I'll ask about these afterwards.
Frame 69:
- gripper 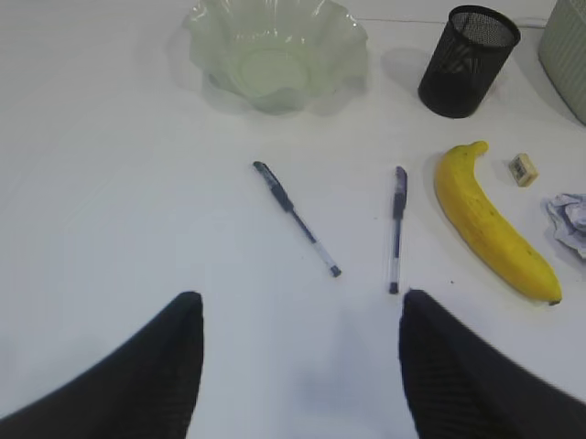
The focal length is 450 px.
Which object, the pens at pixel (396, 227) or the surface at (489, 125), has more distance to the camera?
The surface at (489, 125).

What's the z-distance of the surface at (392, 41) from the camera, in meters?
0.650 metres.

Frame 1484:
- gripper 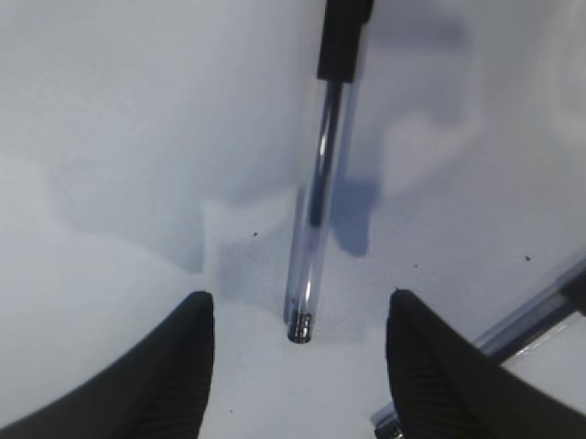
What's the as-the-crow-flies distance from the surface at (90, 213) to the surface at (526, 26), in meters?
0.140 metres.

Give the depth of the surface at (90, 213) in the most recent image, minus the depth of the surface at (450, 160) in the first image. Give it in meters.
-0.349 metres.

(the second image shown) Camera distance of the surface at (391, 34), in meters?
0.130 metres.

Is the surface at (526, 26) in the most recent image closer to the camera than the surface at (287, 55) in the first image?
Yes.

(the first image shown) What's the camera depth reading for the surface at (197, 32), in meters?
0.543 metres.

